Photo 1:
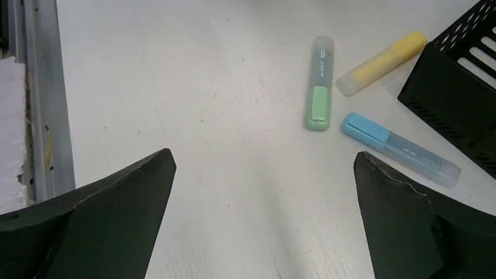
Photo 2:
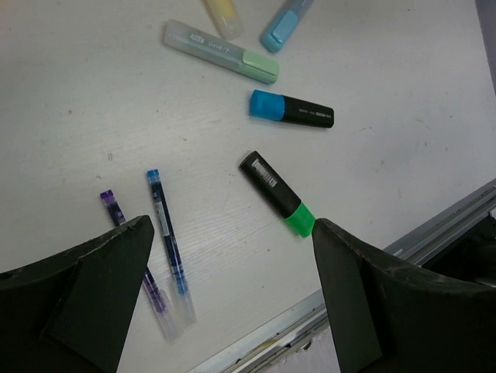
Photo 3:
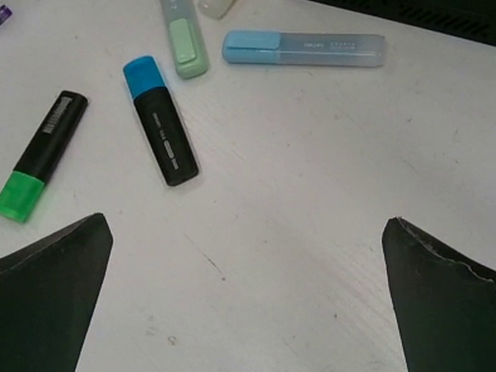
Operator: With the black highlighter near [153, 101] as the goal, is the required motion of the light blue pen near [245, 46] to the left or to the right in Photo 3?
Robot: left
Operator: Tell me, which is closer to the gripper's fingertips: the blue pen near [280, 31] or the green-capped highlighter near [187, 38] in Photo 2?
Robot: green-capped highlighter
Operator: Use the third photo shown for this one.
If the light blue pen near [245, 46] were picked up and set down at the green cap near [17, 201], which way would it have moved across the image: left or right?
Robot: left
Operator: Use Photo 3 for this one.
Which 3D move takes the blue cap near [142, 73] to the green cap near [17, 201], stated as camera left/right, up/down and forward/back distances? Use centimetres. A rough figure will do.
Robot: 8 to the left, 9 down, 2 back
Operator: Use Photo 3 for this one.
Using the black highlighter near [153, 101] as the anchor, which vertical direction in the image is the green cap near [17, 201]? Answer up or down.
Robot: down
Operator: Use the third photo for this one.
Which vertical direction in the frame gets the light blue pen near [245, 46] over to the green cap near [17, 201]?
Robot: down
